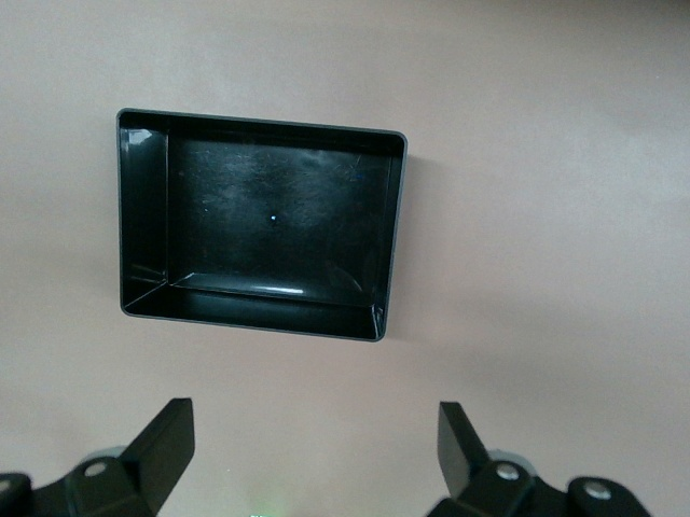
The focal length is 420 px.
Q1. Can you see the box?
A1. yes

